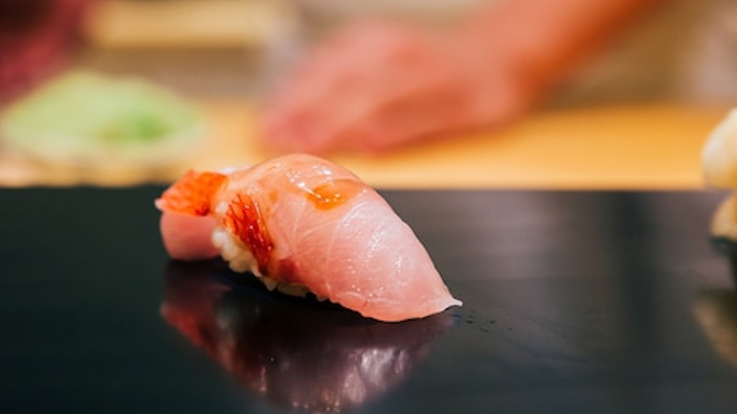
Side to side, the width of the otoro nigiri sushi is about 28 millimeters.
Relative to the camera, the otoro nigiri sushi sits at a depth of 353 millimeters.
